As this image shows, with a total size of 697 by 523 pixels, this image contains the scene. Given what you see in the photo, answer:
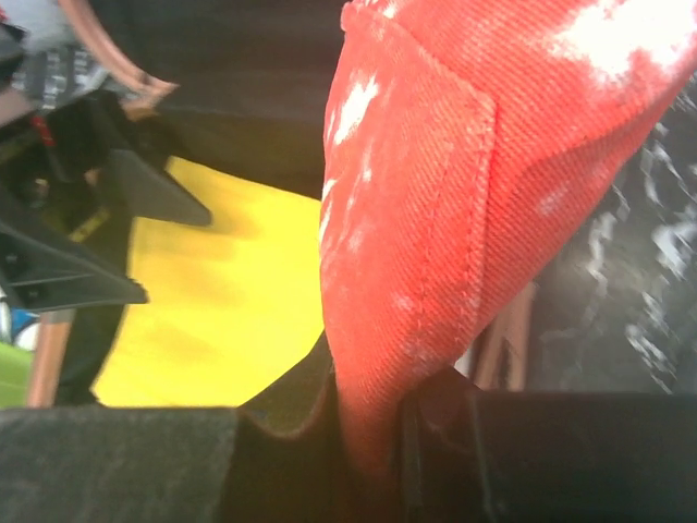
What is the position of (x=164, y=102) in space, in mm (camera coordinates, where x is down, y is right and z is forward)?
(-137, -158, 421)

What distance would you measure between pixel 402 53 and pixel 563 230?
4.4 centimetres

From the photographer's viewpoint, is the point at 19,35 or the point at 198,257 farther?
the point at 198,257

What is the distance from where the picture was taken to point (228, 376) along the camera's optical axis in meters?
0.453

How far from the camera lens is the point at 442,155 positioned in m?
0.076

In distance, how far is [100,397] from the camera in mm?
483

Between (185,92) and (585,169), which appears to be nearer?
(585,169)

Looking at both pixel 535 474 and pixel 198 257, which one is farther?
pixel 198 257

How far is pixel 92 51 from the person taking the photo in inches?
17.44

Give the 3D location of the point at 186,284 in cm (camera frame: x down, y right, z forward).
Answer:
(2.3, -15.9, 47.9)

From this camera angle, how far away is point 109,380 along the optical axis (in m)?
0.486

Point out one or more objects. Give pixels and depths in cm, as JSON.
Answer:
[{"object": "fabric", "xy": [419, 196], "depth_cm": 7.9}]

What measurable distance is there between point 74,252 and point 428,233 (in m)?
0.292

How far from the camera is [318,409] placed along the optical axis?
78 mm

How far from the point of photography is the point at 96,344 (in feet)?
1.628

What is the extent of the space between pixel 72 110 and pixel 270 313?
0.221 meters

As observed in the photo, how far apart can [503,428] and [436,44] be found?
0.222 feet

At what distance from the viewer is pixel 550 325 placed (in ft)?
1.268
